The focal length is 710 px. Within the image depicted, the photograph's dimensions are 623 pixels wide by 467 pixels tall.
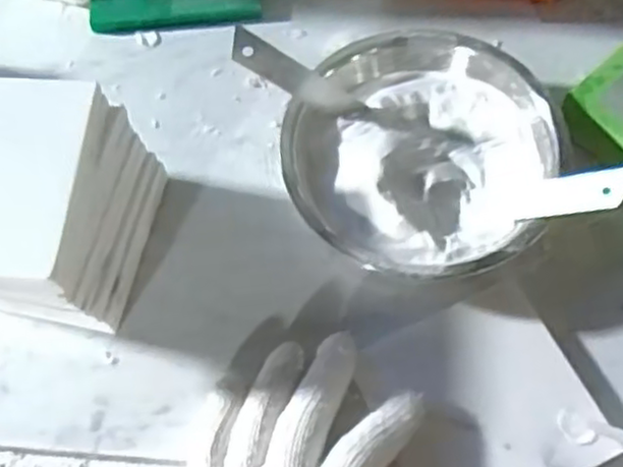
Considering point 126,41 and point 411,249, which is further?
point 126,41

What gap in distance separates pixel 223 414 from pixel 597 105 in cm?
26.4

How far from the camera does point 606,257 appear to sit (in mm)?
400

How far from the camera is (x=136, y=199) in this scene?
39.6 centimetres

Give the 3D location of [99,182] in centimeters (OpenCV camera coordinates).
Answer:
(-10.4, -2.5, 34.6)

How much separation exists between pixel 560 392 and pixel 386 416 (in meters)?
0.090

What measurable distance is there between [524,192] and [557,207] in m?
0.026

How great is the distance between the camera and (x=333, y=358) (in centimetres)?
35.8

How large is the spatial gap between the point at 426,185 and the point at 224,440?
0.171 meters

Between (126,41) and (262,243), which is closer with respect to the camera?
(262,243)

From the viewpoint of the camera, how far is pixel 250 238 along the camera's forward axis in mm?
415

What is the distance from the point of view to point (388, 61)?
41.0cm

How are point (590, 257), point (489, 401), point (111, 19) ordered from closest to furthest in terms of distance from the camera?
point (489, 401) < point (590, 257) < point (111, 19)

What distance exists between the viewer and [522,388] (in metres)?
0.359

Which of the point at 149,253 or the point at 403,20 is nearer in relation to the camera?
the point at 149,253

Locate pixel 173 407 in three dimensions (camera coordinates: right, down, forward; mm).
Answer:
(-73, 92, 372)

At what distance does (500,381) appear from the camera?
36.1 cm

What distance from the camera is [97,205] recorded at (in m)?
0.351

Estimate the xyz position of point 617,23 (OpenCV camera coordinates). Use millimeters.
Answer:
(196, -134, 471)

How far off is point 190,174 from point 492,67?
0.607 ft

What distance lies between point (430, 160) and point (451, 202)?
2.7 cm

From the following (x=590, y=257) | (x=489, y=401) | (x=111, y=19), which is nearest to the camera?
(x=489, y=401)

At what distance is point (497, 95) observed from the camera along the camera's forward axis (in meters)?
0.414
